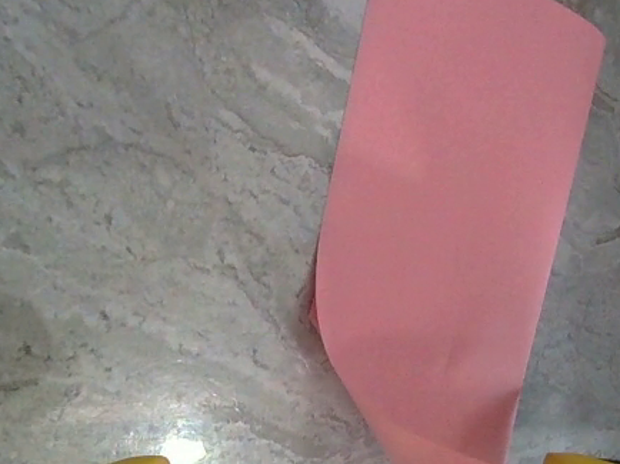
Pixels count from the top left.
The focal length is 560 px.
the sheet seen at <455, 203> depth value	0.160 m.
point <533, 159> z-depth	0.179 m.
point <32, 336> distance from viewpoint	0.100 m.
